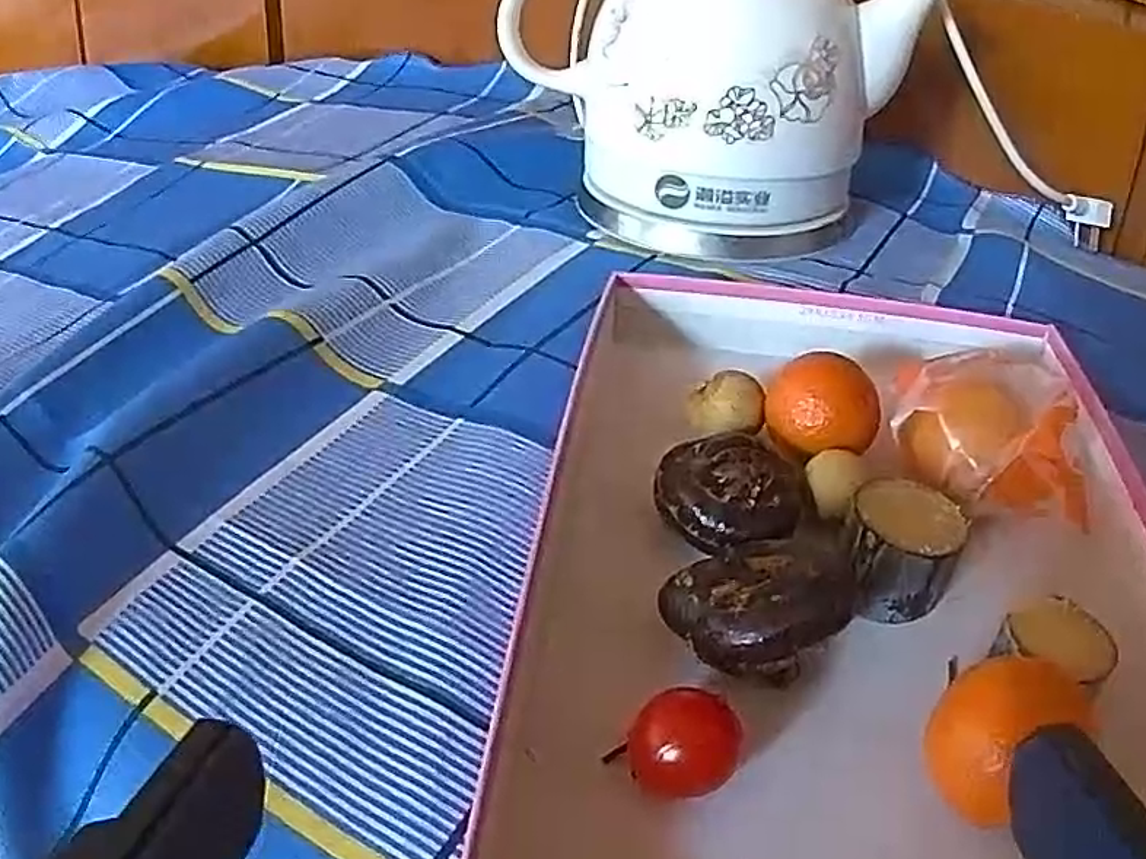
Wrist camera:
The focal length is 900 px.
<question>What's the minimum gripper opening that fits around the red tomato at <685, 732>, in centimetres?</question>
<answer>2.6</answer>
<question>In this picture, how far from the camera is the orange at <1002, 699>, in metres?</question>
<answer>0.184</answer>
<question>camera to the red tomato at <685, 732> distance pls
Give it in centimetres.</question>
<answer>19.3</answer>
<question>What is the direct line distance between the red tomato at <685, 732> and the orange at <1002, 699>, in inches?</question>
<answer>2.8</answer>
